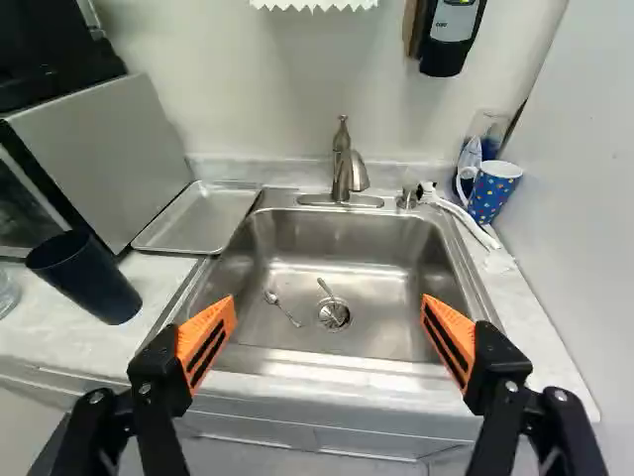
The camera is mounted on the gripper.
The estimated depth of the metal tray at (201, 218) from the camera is 61.3 cm.
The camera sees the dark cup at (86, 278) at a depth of 33.2 cm.
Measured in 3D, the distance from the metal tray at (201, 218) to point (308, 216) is 28.2 cm.
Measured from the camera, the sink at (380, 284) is 69.1 cm away.
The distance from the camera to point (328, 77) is 55.5 cm.
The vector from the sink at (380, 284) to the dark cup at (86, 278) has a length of 62.7 cm.
